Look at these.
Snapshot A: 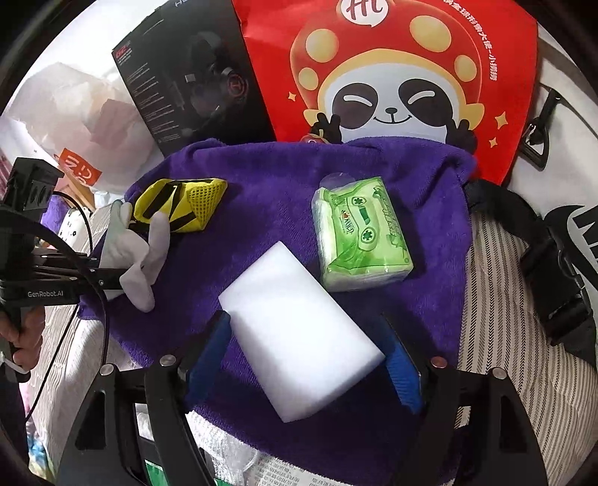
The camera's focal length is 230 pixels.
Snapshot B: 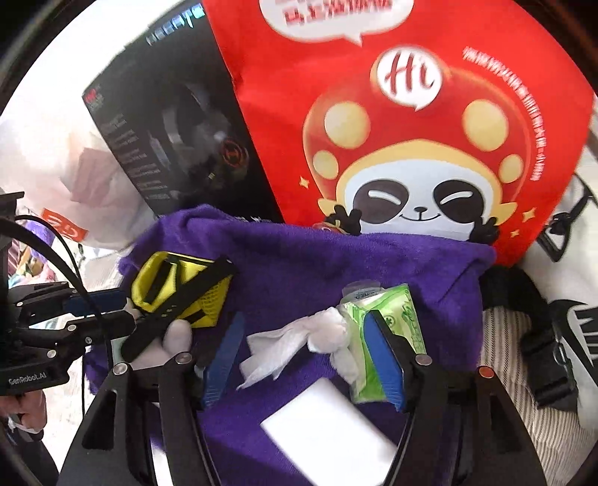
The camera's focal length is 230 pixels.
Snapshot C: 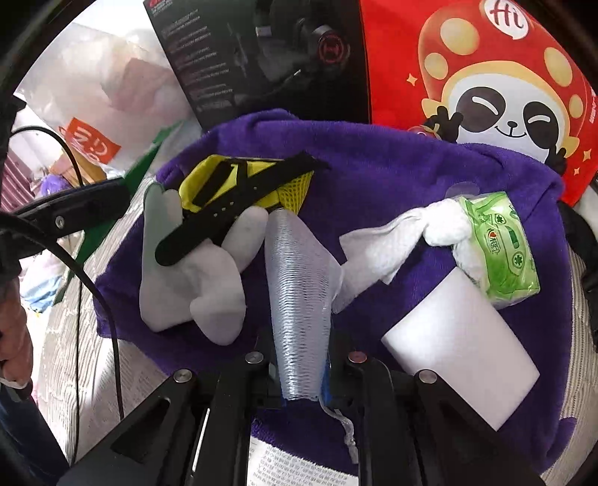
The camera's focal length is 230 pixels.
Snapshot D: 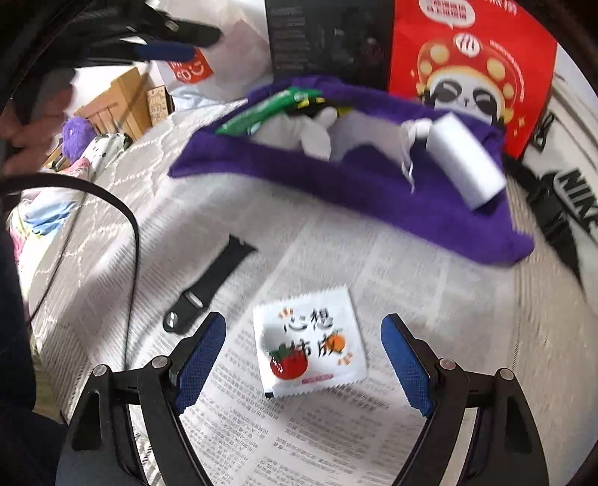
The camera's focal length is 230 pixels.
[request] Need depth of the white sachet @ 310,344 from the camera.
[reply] approximately 13.3 cm
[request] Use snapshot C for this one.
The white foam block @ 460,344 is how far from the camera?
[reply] approximately 7.6 cm
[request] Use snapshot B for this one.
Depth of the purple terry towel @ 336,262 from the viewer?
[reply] approximately 18.1 cm
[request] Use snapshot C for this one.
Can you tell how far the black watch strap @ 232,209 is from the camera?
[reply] approximately 12.8 cm
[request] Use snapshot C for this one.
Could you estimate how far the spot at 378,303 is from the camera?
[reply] approximately 12.4 cm
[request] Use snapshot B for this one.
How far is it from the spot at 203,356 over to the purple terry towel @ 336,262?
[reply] approximately 12.8 cm
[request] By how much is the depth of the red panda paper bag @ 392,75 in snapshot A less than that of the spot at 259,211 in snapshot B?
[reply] 9.9 cm
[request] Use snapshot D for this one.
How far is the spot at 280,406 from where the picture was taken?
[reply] approximately 11.5 cm
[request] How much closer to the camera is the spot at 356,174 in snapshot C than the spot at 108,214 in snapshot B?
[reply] 6.1 cm
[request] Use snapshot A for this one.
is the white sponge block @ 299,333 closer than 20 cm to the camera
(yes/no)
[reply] yes
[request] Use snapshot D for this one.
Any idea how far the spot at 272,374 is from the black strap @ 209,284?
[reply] approximately 8.0 cm
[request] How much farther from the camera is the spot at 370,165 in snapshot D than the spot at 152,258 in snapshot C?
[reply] 8.8 cm
